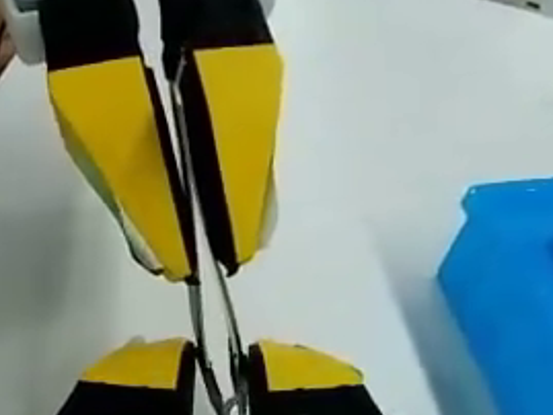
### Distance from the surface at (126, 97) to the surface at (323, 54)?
They're about 35 centimetres apart.

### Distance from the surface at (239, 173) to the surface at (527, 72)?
They're about 54 centimetres apart.

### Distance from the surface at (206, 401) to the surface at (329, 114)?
They're about 23 centimetres apart.

